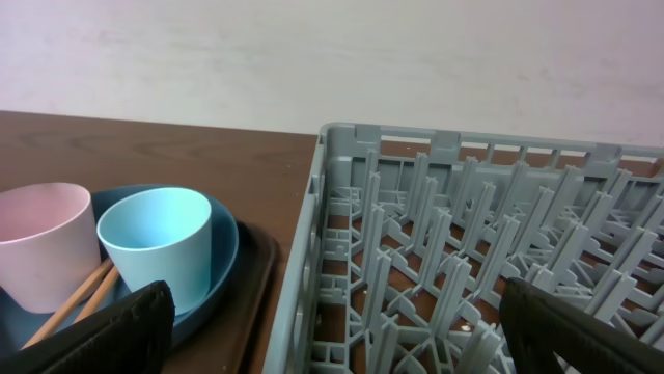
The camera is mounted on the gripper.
- real distance point (x=157, y=42) to point (x=648, y=266): 73.0cm.
- distance camera to point (x=437, y=317): 25.3cm.
- direct distance point (x=437, y=317)–point (x=454, y=205): 18.4cm.
- camera range to point (x=409, y=186): 43.0cm.
- depth at point (x=454, y=205): 40.5cm.
- camera range to point (x=568, y=90): 55.1cm.
- point (x=251, y=132) depth value: 61.6cm.
- point (x=568, y=90) distance from point (x=409, y=186): 35.4cm.
